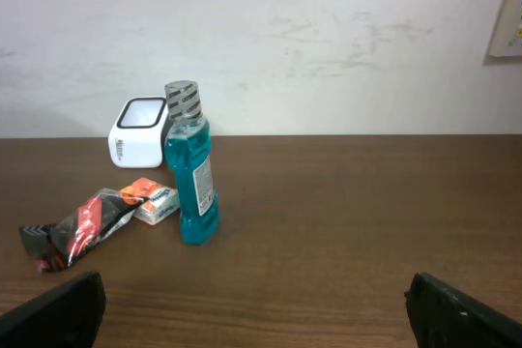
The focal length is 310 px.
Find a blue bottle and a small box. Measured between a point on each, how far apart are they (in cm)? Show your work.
Blue bottle: pixel (189, 144), depth ≈ 29.8 cm
Small box: pixel (161, 204), depth ≈ 39.0 cm
Difference in the image plane ≈ 8.5 cm
Depth difference = 39.0 - 29.8 = 9.2 cm
Straight-line distance = √(difference in the image plane² + depth difference²) = √(8.5² + 9.2²) = 12.5 cm
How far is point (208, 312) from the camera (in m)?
0.281
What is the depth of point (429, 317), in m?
0.083
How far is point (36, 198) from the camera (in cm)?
46.6
